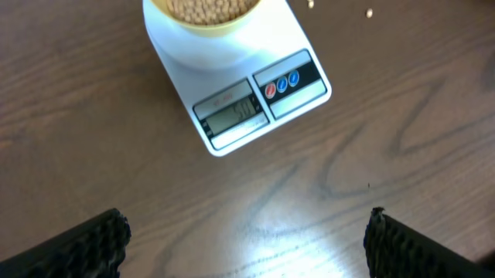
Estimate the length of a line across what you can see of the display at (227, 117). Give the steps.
Physical size: about 5.2 cm
Opposite edges: (210, 126), (252, 104)
Apparent size = sqrt((252 - 210)^2 + (126 - 104)^2) = 47 px
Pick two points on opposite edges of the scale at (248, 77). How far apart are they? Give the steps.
Physical size: about 15.1 cm
Opposite edges: (173, 83), (296, 20)
Apparent size = sqrt((296 - 173)^2 + (83 - 20)^2) = 138 px
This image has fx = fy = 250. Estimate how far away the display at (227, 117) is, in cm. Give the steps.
Depth = focal length * physical size / apparent size = 250 * 5.2 / 47 = 27.7 cm
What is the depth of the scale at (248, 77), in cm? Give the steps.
Depth = focal length * physical size / apparent size = 250 * 15.1 / 138 = 27.4 cm
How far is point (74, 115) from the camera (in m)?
0.287
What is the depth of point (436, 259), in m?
0.065
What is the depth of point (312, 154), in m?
0.287
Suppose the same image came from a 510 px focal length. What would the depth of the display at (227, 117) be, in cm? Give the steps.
Depth = focal length * physical size / apparent size = 510 * 5.2 / 47 = 56.4 cm
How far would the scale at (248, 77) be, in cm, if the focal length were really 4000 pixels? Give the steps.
Depth = focal length * physical size / apparent size = 4000 * 15.1 / 138 = 437.7 cm
